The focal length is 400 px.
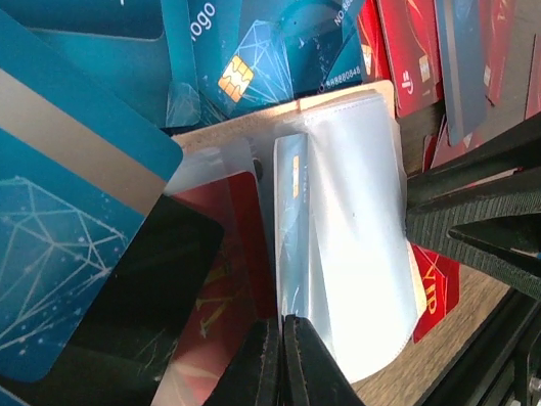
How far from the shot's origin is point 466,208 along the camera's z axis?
0.480 feet

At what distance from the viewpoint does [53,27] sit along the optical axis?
0.081 meters

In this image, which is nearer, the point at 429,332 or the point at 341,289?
the point at 341,289

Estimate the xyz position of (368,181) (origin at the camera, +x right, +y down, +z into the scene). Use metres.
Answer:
(0.036, -0.008, 0.147)

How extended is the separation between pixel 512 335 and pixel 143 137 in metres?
0.341

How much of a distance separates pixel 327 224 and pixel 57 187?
85 millimetres

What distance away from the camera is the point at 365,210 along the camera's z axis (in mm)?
147

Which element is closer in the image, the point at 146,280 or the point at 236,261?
the point at 146,280

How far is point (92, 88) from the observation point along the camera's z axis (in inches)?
3.11

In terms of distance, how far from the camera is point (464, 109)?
0.696 ft

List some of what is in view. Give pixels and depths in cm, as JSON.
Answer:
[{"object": "black card", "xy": [142, 295], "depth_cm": 9.4}]

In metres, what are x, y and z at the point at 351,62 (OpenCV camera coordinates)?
(0.030, -0.052, 0.146)

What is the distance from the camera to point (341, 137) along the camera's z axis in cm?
13.7

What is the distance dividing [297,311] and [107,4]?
0.094 meters

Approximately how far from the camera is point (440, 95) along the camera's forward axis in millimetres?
196

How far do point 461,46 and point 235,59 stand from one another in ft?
0.486

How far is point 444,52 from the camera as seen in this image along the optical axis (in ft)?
0.627

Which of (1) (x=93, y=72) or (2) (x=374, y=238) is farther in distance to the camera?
(2) (x=374, y=238)
